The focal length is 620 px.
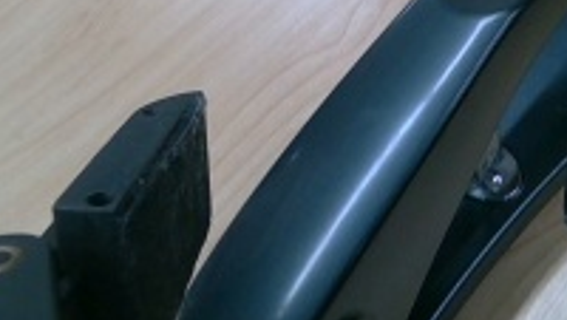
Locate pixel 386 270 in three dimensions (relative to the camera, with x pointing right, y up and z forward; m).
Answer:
(0.025, -0.026, 0.151)

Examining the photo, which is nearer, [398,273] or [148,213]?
[148,213]

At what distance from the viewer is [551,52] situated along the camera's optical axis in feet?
0.728

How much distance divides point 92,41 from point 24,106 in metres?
0.051

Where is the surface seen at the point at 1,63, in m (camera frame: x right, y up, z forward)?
(-0.167, 0.058, 0.371)

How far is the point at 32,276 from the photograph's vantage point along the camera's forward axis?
6.7 centimetres

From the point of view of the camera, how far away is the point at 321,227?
141 mm

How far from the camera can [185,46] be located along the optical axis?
32.2 cm

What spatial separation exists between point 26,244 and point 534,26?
0.416 feet

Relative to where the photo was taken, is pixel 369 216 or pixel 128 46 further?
pixel 128 46

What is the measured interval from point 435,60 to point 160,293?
0.299 ft

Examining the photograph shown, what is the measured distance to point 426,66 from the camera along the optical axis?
14.6cm

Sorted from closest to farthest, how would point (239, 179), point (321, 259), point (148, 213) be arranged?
point (148, 213) < point (321, 259) < point (239, 179)

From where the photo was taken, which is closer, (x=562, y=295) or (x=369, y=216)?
(x=369, y=216)

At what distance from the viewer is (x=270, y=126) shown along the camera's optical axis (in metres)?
0.273

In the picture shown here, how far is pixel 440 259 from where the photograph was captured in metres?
0.196

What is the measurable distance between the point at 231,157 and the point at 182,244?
0.587 feet

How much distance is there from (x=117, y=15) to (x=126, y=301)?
308mm

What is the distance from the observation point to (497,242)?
0.638ft

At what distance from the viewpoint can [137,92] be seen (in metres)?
0.316

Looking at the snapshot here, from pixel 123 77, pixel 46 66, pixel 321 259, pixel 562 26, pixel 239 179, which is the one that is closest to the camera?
pixel 321 259

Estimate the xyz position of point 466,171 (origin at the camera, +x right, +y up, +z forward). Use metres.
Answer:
(0.048, -0.003, 0.157)

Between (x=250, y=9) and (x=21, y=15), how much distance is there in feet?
0.545
